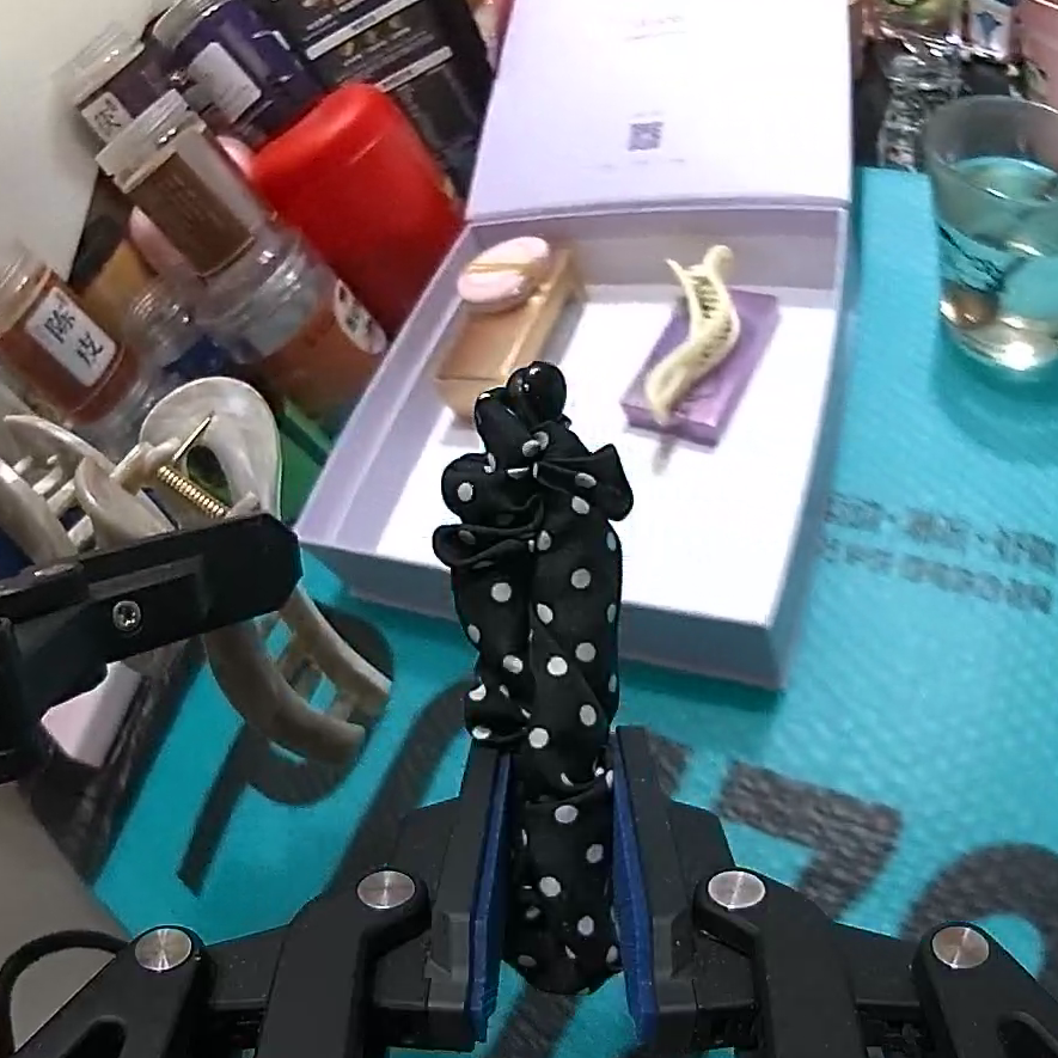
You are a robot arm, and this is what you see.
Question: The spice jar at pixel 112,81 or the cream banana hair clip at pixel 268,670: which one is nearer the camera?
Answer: The cream banana hair clip.

